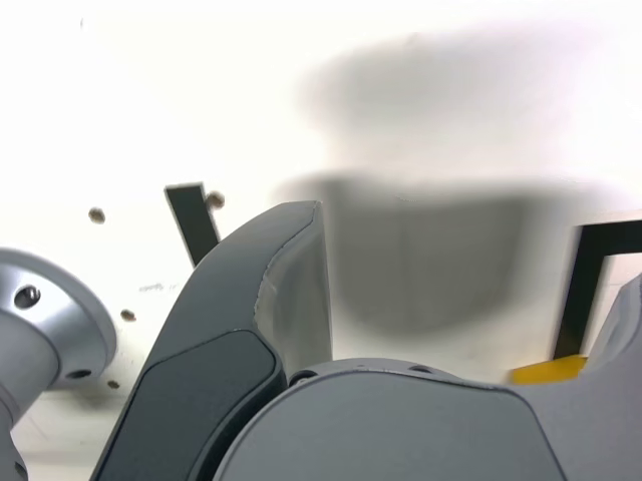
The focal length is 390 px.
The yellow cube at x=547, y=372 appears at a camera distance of 22.6 centimeters.
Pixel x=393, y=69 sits 15.2 centimeters from the camera.
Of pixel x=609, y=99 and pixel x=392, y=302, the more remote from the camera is pixel x=392, y=302.
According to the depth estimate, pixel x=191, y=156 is 17.7 centimeters from the camera.
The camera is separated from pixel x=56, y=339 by 21.8 centimeters.
